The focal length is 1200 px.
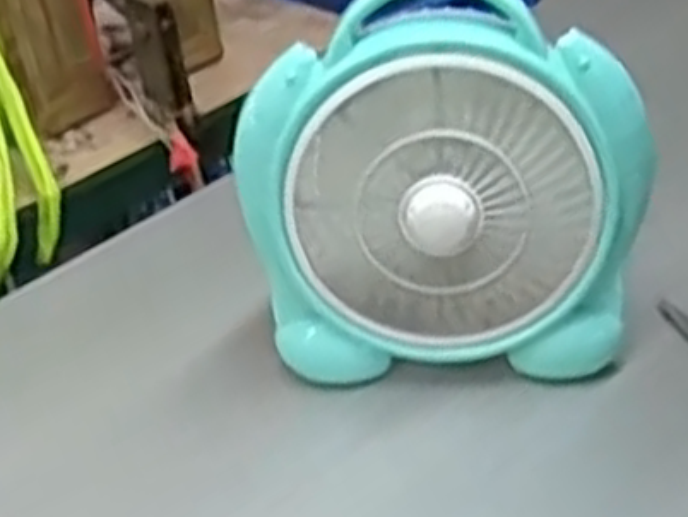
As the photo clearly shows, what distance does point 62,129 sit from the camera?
1079 mm

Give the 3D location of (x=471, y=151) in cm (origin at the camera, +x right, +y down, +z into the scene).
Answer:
(7.3, -6.1, 69.0)

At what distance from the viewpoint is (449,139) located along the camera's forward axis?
2.283 ft

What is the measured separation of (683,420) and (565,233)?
134 mm

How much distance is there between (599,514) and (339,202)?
0.251 meters

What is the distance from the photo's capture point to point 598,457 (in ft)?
2.255

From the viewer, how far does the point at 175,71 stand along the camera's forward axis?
1.028 metres

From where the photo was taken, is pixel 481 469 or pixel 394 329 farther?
pixel 394 329

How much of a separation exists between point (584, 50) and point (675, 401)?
0.723ft

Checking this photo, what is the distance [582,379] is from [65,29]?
553 millimetres

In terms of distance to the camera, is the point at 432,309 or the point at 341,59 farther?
the point at 432,309

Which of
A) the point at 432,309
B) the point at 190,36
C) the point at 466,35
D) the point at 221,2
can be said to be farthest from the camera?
the point at 221,2

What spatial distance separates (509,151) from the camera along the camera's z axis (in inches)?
27.11

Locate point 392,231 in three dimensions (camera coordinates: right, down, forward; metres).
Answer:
(0.029, -0.015, 0.700)

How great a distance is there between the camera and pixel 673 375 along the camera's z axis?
74.3cm

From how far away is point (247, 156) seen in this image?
715 mm

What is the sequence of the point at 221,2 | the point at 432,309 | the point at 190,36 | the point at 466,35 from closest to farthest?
the point at 466,35 → the point at 432,309 → the point at 190,36 → the point at 221,2

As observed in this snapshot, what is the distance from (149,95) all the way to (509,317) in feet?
1.478

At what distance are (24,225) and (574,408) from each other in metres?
0.482

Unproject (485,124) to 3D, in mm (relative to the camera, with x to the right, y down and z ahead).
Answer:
(80, -76, 684)

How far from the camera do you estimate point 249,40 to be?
1.196 m

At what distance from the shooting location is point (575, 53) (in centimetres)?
66.4

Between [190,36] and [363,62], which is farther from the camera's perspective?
[190,36]
